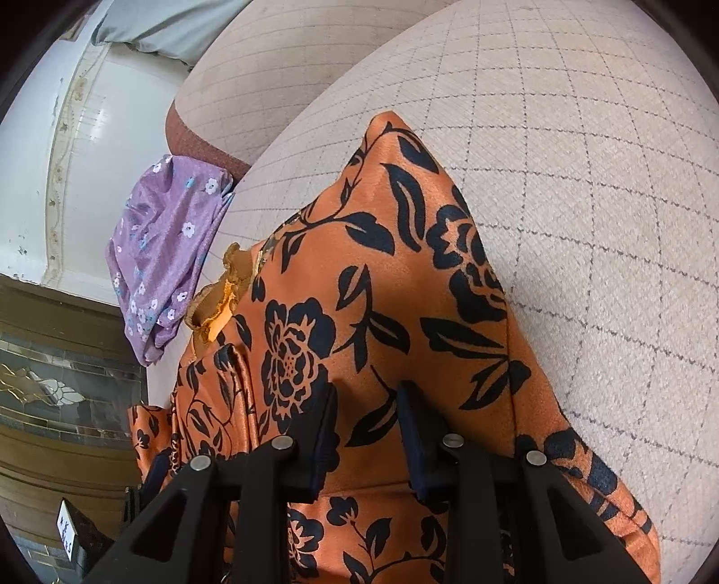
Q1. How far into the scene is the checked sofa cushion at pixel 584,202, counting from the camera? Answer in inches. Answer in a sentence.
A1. I'd estimate 3 in.

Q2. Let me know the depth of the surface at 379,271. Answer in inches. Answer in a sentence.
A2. I'd estimate 5 in.

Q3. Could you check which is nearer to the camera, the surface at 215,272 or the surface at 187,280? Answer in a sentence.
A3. The surface at 215,272 is closest.

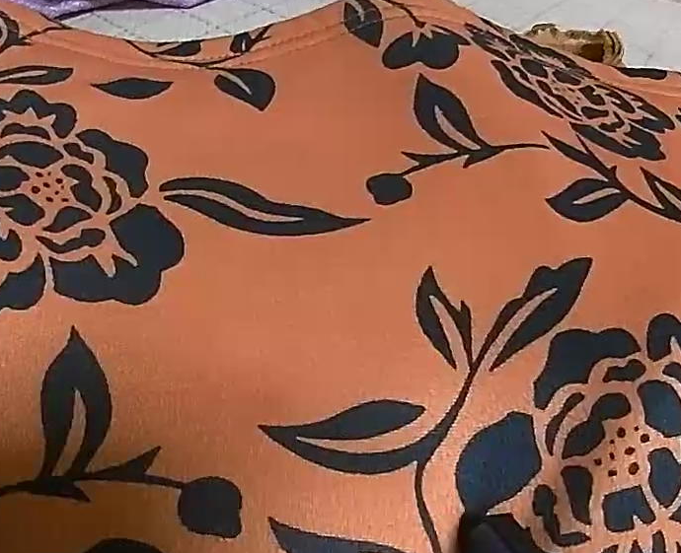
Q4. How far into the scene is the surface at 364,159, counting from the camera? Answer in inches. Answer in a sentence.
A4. I'd estimate 6 in.

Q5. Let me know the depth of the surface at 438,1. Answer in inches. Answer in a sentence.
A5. I'd estimate 8 in.

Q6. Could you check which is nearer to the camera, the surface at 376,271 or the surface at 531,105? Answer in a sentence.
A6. The surface at 376,271 is closest.

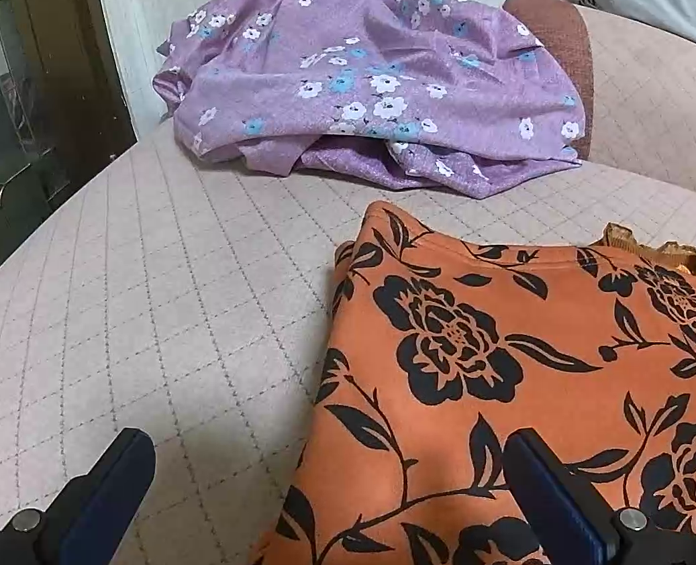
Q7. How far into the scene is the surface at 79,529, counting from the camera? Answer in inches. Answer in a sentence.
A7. I'd estimate 2 in.

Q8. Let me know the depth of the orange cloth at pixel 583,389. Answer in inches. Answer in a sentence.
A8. I'd estimate 7 in.

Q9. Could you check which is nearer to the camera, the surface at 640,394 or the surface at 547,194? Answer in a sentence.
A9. The surface at 640,394 is closest.

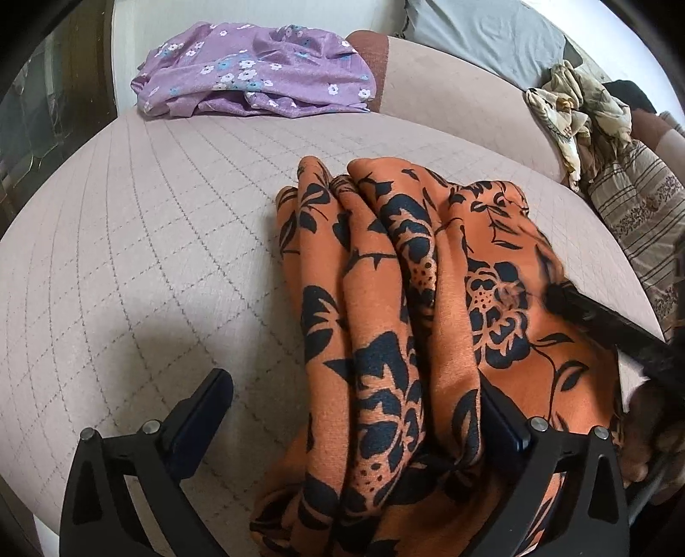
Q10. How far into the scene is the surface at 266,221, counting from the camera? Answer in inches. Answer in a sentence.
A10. I'd estimate 7 in.

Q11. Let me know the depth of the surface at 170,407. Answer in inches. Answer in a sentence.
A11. I'd estimate 4 in.

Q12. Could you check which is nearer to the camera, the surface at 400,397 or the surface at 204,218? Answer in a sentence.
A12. The surface at 400,397 is closest.

